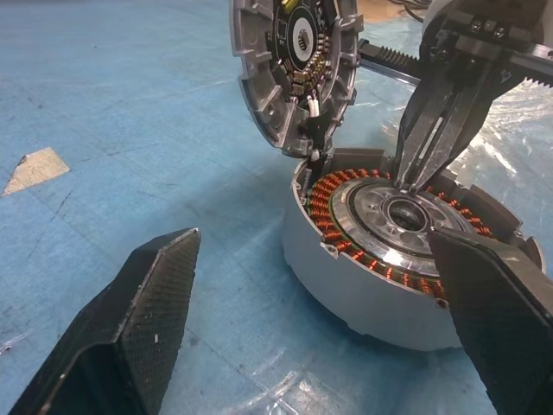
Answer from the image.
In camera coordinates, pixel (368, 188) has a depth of 13.2 cm.
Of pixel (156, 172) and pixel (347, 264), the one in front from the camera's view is pixel (347, 264).
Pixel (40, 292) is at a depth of 10.4 cm.
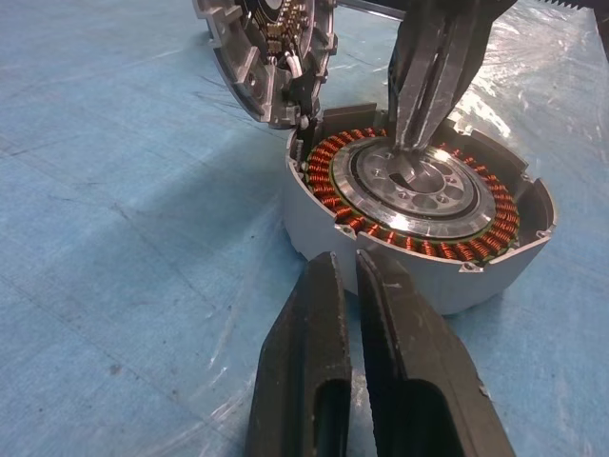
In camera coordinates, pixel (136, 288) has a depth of 10.9 cm.
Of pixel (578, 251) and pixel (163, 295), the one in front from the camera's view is pixel (163, 295).
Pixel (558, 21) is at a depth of 48.4 cm.
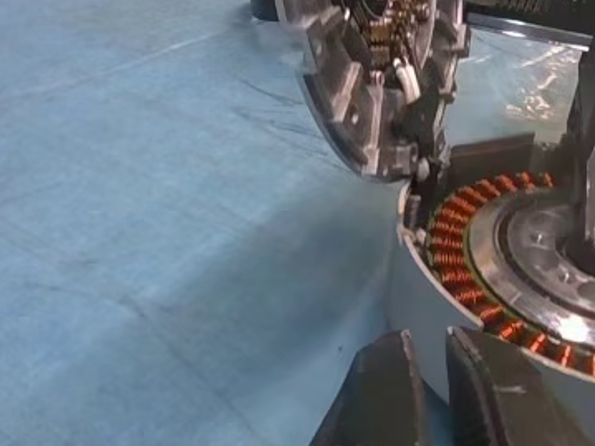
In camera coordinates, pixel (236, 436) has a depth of 12.2 cm.
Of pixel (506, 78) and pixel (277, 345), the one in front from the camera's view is pixel (277, 345).
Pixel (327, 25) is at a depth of 10.5 cm.
